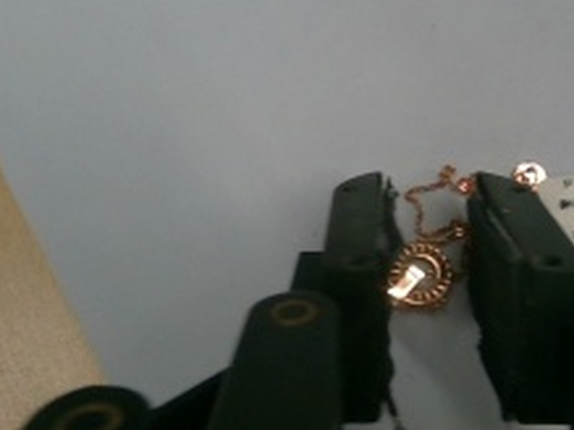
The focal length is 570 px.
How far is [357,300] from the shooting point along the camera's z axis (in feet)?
0.245

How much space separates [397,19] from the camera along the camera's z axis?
0.412ft

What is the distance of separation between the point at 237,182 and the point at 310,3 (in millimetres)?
45

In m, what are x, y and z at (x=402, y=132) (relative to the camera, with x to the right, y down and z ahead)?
(0.025, -0.018, 0.119)

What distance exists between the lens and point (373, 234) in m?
0.081

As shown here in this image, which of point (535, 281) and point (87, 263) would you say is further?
point (87, 263)

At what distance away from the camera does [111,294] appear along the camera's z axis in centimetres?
12.2

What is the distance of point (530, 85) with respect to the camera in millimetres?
116

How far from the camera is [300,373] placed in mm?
60

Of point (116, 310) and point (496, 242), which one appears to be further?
point (116, 310)

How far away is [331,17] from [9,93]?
0.073m

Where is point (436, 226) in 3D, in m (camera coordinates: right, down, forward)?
(0.026, 0.002, 0.097)

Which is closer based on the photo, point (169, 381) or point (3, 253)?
point (169, 381)

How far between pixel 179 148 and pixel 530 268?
0.270ft

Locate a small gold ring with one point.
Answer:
(418, 276)

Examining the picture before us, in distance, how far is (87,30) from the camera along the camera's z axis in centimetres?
13.8

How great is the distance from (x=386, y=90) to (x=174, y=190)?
5.0cm

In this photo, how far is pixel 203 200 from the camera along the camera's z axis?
12.3 centimetres
